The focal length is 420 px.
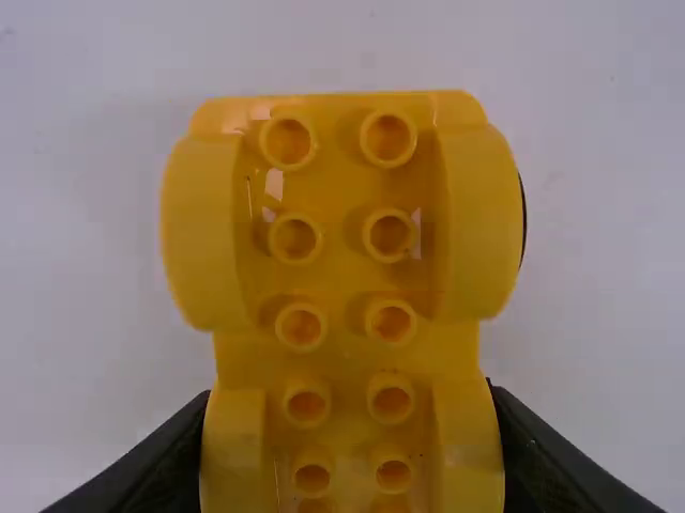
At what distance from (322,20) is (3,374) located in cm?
14.9

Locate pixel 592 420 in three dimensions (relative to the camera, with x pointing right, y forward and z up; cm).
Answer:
(7.3, 12.5, -4.9)

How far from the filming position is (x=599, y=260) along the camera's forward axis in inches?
4.57

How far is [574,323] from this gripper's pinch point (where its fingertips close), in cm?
7.1

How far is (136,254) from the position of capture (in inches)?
4.91

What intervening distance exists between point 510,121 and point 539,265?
0.041 m

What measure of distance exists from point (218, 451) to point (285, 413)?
1.5 cm

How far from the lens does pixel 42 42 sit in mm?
114

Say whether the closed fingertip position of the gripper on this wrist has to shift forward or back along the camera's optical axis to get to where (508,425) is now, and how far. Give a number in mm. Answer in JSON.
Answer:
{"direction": "back", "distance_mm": 21}

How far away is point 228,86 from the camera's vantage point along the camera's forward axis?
0.113 meters

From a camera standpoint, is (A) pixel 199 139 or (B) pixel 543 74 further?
(B) pixel 543 74

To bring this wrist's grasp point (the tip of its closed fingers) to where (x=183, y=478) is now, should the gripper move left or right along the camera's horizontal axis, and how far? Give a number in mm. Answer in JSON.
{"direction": "left", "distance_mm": 24}

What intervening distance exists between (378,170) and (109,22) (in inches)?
3.68

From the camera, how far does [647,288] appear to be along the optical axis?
0.117 m

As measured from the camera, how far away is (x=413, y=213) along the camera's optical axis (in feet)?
0.245

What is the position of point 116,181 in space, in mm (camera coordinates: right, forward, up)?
(-69, 121, 23)

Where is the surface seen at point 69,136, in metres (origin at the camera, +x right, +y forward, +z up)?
(-0.081, 0.119, 0.036)

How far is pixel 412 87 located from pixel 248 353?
3.12 inches

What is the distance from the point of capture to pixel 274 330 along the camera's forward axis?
0.079 metres

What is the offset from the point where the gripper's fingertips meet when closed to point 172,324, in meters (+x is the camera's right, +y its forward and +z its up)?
(-0.056, 0.033, 0.015)

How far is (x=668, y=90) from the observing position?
0.350ft

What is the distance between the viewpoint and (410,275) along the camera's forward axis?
7.7 centimetres

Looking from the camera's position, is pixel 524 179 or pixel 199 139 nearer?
pixel 199 139

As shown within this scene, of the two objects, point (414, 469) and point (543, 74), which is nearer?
point (414, 469)

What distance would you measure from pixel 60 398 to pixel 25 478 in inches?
1.38
